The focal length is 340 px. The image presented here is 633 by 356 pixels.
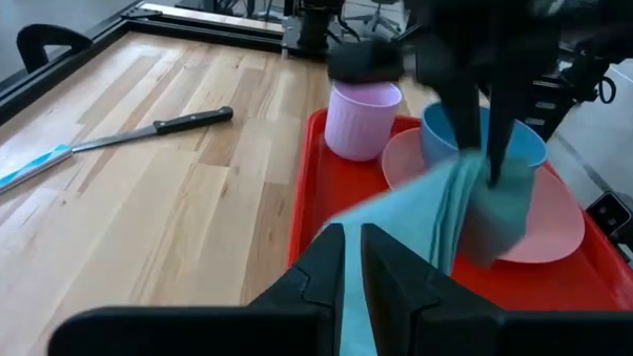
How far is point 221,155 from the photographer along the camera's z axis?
0.433 meters

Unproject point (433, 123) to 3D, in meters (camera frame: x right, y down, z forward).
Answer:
(0.155, -0.072, 0.446)

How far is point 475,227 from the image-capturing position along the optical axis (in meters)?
0.205

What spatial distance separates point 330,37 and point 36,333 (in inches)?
26.22

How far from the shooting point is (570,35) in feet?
0.567

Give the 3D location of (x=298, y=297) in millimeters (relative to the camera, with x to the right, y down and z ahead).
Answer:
(-3, 22, 61)

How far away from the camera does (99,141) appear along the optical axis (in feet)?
1.373

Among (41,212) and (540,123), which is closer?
(41,212)

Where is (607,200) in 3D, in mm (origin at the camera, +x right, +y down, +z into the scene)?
(347, 26, 392)

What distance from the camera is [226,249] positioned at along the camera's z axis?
326mm

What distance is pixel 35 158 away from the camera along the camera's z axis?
1.256ft

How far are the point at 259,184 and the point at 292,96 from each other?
23.1cm

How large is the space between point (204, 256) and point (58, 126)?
283mm

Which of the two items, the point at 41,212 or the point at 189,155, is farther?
the point at 189,155

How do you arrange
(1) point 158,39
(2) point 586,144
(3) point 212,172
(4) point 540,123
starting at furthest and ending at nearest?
(2) point 586,144 > (4) point 540,123 > (1) point 158,39 > (3) point 212,172

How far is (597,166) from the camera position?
2131mm

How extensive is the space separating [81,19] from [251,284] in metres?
3.480

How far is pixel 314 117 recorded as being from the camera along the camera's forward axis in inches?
19.50

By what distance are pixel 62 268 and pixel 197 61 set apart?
44.6 centimetres

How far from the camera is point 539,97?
750 millimetres

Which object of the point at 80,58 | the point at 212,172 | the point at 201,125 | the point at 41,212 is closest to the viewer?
the point at 41,212

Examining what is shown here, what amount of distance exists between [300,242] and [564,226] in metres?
0.315
